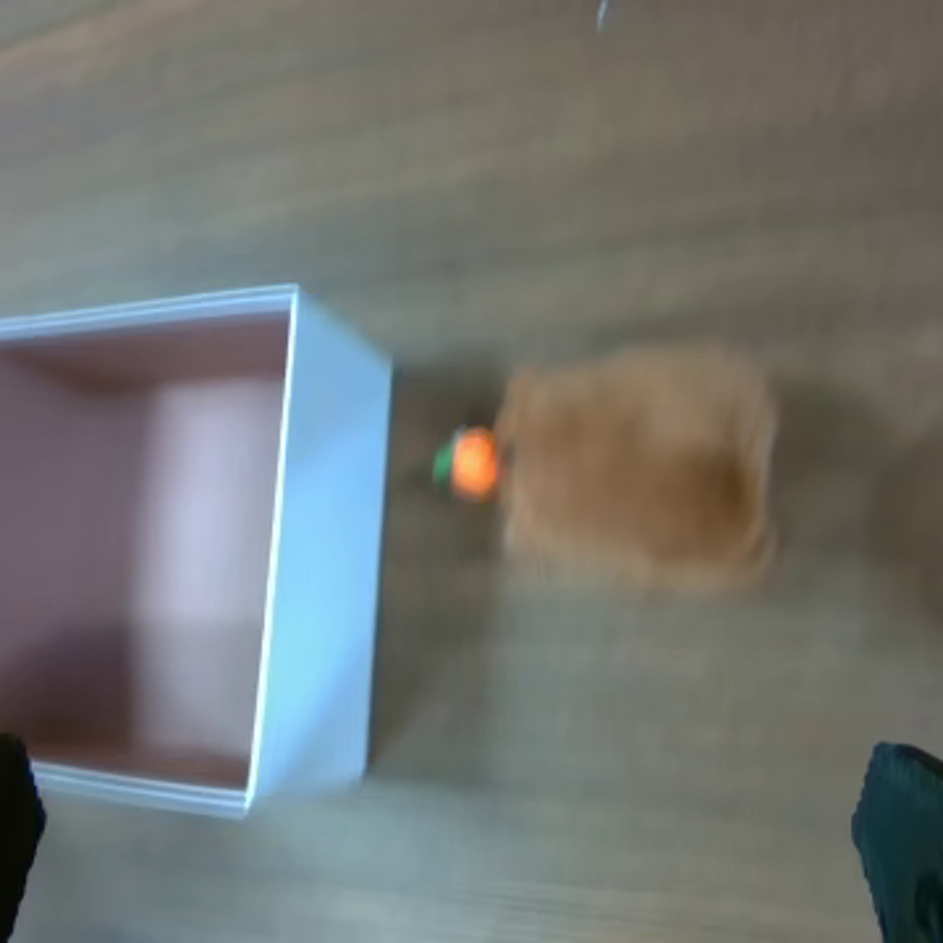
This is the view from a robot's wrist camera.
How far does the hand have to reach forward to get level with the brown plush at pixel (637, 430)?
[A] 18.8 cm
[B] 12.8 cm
[A]
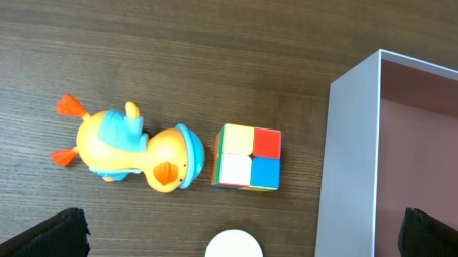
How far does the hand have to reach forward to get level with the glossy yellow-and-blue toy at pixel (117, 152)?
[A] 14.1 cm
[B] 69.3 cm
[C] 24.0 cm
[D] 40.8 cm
[A]
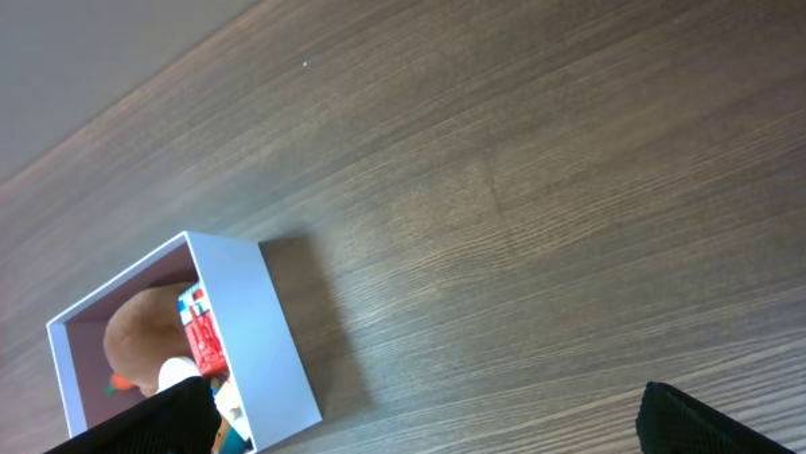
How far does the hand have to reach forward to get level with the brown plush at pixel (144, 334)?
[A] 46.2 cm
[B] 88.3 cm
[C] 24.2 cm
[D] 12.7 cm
[C]
